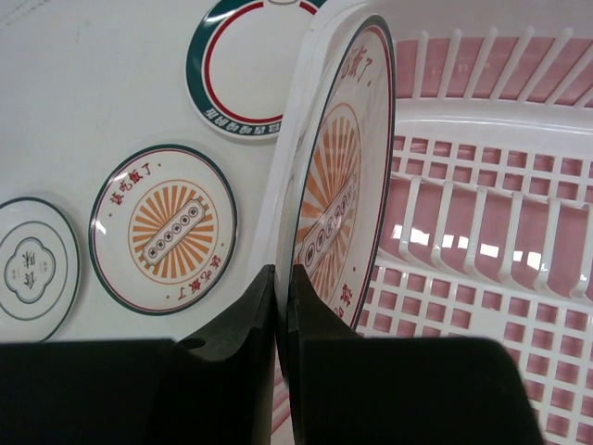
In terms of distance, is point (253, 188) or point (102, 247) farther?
point (102, 247)

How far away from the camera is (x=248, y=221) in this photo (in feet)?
1.215

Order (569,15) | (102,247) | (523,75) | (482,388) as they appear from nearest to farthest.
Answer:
(482,388), (569,15), (523,75), (102,247)

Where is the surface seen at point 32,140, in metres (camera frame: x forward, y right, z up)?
(0.462, -0.339, 0.108)

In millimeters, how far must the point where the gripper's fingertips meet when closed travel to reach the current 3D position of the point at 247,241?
223

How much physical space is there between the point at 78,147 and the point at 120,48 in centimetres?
13.2

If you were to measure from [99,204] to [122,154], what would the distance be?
0.210ft

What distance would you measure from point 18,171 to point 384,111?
0.476 m

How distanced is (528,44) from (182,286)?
1.148 ft

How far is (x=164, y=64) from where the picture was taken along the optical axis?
42.3 centimetres

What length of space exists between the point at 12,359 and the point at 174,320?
1.217 ft

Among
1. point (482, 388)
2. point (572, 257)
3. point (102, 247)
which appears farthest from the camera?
point (102, 247)

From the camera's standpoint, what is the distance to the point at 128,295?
1.265 ft

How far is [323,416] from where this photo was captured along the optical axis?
0.030m

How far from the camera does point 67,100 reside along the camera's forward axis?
0.455 metres

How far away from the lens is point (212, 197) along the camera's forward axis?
1.243 feet

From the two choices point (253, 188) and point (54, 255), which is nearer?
point (253, 188)

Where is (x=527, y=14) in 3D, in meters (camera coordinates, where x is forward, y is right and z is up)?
(0.202, 0.128, 0.118)

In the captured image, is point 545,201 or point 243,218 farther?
point 243,218

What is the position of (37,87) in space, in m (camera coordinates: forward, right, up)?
(0.471, -0.340, 0.179)

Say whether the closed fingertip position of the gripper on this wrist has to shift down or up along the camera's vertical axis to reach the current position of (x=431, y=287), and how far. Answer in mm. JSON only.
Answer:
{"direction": "down", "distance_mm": 33}

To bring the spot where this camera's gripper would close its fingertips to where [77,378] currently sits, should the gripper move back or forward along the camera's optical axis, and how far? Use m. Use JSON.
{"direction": "back", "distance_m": 0.117}

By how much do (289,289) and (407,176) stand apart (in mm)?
239

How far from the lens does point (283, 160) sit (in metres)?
0.210

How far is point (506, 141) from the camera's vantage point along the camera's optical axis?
305 millimetres

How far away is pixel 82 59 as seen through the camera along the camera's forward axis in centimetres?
45.7

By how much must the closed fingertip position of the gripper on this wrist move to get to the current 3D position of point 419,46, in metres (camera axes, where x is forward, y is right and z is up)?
(0.094, 0.086, 0.139)
